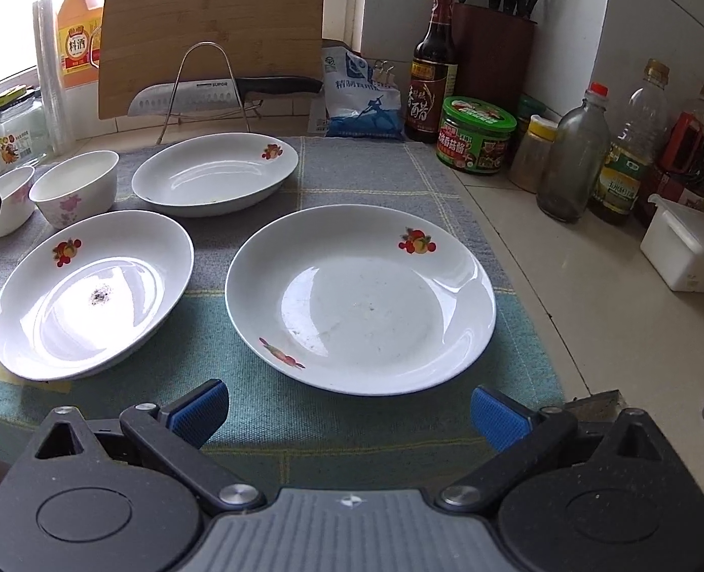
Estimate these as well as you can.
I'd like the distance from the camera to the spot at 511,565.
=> About 3.7 cm
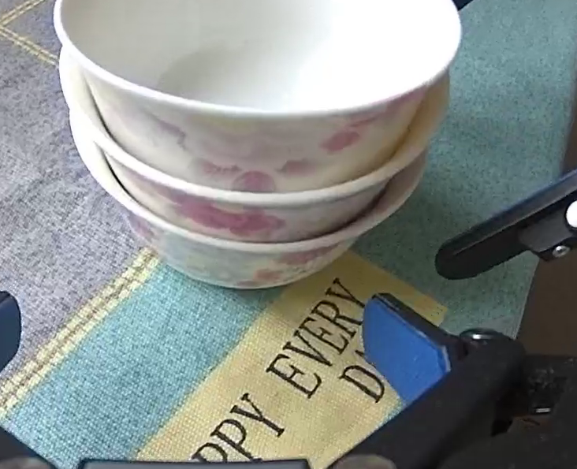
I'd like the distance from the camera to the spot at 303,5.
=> About 19.2 cm
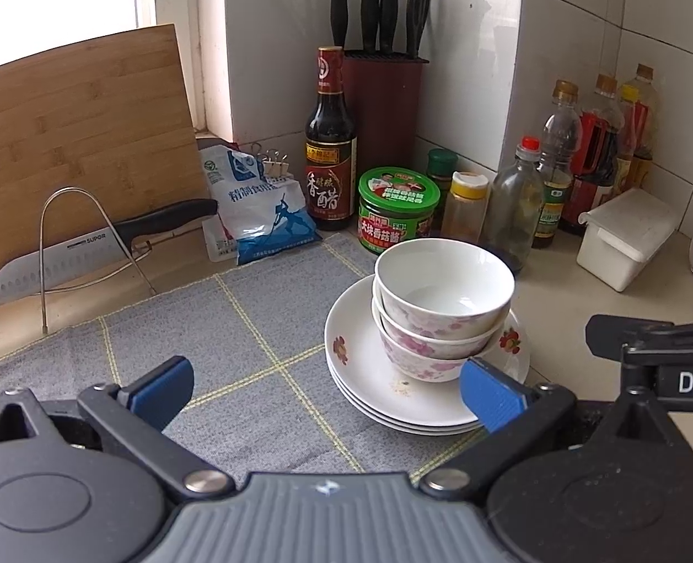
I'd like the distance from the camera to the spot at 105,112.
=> About 37.5 cm
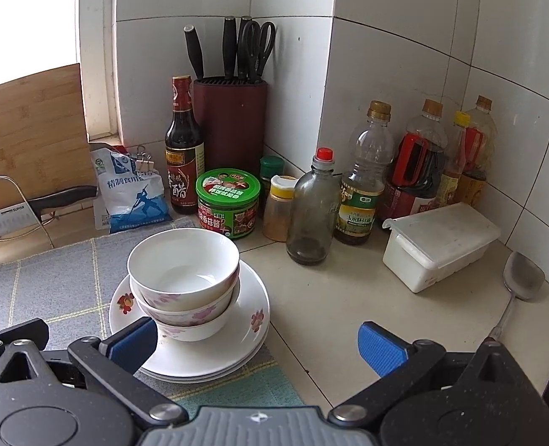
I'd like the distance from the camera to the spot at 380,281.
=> About 45.7 cm
